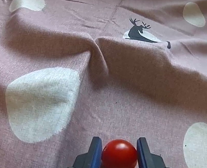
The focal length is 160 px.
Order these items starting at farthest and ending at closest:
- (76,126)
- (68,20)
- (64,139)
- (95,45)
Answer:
(68,20), (95,45), (76,126), (64,139)

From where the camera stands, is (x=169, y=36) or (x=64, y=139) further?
(x=169, y=36)

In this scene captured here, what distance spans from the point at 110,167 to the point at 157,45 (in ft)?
0.446

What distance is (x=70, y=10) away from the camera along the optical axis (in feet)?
0.746

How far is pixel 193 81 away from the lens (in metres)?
0.166

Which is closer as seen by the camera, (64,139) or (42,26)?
(64,139)

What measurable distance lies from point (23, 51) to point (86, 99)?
90 mm

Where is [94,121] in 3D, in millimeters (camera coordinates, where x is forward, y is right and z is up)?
(139, -9, -33)

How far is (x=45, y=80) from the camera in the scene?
0.121 metres

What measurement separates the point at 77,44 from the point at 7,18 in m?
0.140

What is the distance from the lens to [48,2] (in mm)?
231

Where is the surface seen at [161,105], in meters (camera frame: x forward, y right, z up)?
(0.166, 0.065, -0.023)

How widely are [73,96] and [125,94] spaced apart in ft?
0.218

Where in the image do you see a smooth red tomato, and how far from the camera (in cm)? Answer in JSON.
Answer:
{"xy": [119, 156], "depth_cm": 10.4}

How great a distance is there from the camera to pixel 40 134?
0.099 m

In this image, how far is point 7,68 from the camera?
134mm

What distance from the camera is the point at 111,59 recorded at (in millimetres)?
163

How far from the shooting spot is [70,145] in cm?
11.2
